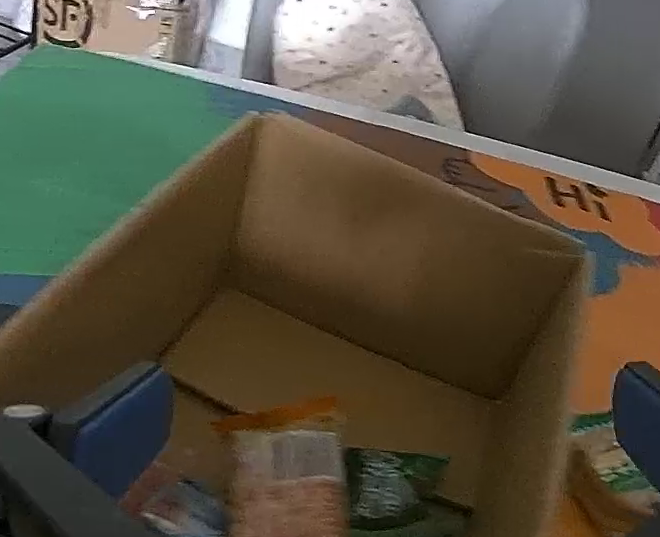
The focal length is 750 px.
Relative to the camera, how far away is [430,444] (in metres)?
0.321

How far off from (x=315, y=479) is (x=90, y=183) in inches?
9.91

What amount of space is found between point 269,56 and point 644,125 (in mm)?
1533

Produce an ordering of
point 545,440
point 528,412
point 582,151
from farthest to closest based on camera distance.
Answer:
point 582,151, point 528,412, point 545,440

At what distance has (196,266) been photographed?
320 mm

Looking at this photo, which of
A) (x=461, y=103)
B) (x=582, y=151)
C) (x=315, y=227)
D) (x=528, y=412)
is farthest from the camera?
(x=582, y=151)

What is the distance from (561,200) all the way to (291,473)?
14.75 inches

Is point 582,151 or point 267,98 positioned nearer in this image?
point 267,98

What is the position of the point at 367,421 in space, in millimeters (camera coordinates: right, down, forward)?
(16, 68, 326)

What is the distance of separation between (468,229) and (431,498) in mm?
113

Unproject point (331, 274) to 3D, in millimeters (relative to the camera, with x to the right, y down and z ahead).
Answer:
(1, 3, 347)

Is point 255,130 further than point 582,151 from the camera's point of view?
No

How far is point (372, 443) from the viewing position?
1.037 feet

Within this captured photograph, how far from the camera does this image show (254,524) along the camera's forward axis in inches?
9.38

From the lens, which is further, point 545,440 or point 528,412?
point 528,412

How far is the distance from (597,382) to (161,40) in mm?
1617

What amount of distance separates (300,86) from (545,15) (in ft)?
1.218

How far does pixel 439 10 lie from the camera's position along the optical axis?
106.9cm

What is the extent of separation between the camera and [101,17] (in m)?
1.732

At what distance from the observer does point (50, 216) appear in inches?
15.39

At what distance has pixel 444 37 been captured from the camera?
107.9cm

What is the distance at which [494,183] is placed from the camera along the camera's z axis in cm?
54.1

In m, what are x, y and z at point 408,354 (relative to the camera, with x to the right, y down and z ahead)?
(0.037, 0.041, 0.352)
